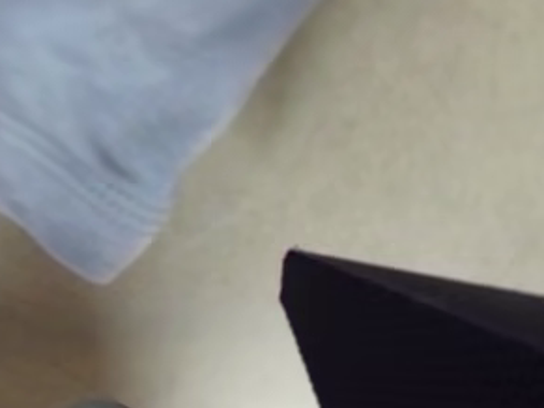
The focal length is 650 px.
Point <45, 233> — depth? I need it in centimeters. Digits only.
13.4

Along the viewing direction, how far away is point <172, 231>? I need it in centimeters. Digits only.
14.3

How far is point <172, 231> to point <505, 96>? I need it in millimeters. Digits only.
85

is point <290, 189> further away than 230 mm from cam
No

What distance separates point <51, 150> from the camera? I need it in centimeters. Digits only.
12.4

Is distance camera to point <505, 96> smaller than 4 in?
No

